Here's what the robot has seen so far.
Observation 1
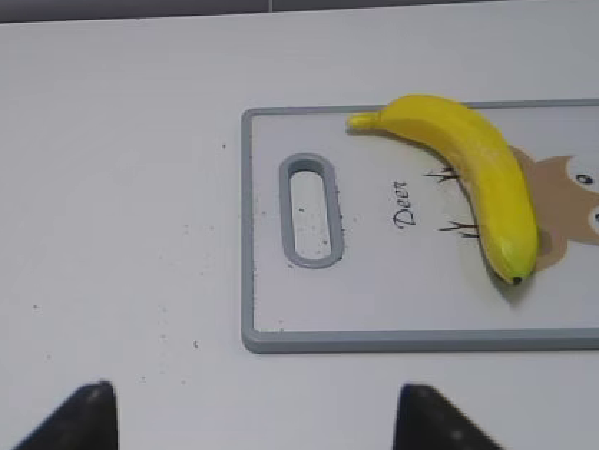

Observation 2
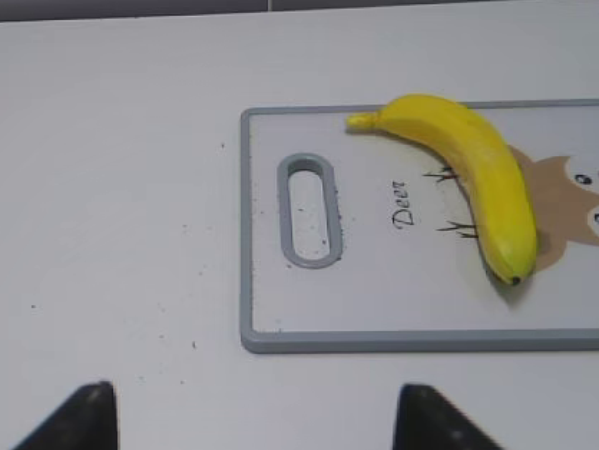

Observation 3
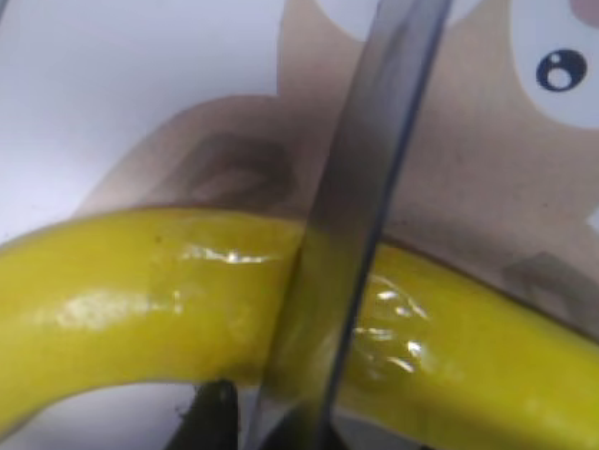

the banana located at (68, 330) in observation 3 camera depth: 12.7 cm
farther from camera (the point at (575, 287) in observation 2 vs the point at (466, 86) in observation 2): the point at (466, 86) in observation 2
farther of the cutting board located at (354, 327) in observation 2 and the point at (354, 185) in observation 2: the point at (354, 185) in observation 2
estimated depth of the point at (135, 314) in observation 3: 12.8 cm
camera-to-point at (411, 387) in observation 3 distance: 13.2 cm
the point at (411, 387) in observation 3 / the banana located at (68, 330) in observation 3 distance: 6.5 cm
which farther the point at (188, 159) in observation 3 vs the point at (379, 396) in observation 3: the point at (188, 159) in observation 3
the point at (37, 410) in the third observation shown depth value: 13.5 cm
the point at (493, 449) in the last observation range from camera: 13.7 cm
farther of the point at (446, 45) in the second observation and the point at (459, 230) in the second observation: the point at (446, 45) in the second observation
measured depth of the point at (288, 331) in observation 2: 41.6 cm
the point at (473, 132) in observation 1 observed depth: 49.9 cm
